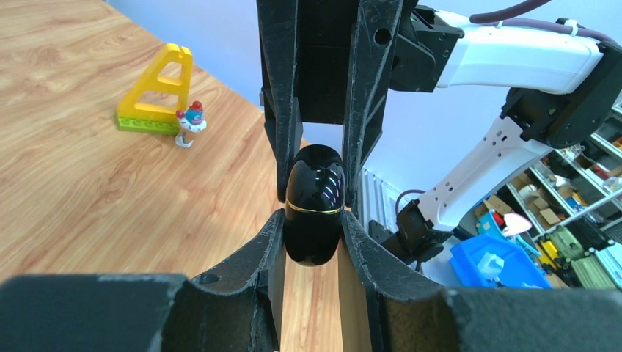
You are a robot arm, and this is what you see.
[INFO] length of the black charging case at pixel x=314, y=202 (mm): 47
[INFO] viewer distance to the black charging case at pixel x=314, y=202 (mm): 111
[INFO] breadth of the black charging case at pixel x=314, y=202 (mm): 21
